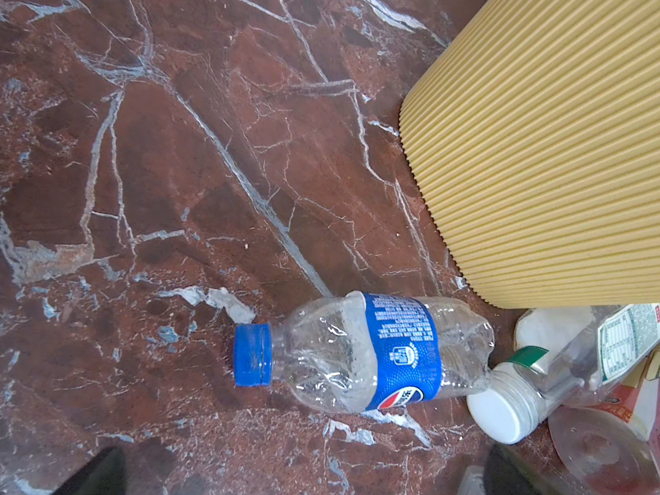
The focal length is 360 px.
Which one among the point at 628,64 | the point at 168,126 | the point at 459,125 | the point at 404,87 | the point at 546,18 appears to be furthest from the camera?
the point at 404,87

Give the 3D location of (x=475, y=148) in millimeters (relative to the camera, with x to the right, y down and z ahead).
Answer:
(93, -59, 241)

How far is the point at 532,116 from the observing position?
0.206m

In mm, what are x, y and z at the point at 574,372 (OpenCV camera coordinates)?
(164, 80, 251)

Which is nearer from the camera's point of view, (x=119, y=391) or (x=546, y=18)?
(x=119, y=391)

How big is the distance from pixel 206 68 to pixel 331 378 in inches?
7.79

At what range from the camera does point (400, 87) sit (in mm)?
314

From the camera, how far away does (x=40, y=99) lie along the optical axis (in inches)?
7.23

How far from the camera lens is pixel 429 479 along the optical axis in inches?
9.42

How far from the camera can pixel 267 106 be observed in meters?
0.249

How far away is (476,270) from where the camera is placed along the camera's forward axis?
28.0 centimetres

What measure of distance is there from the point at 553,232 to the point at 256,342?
181 millimetres

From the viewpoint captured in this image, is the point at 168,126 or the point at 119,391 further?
the point at 168,126

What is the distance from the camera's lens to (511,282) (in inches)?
10.39

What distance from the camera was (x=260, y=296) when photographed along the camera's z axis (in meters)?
0.215

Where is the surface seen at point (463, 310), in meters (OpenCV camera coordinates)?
(0.082, 0.037, 0.228)

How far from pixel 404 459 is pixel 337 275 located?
121 mm

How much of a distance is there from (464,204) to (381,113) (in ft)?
0.316

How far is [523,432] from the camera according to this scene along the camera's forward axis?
0.760 ft

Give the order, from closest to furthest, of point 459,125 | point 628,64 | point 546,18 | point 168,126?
point 628,64, point 546,18, point 168,126, point 459,125

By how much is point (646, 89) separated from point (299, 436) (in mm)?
228

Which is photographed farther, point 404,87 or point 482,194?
point 404,87

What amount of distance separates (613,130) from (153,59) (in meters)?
0.250
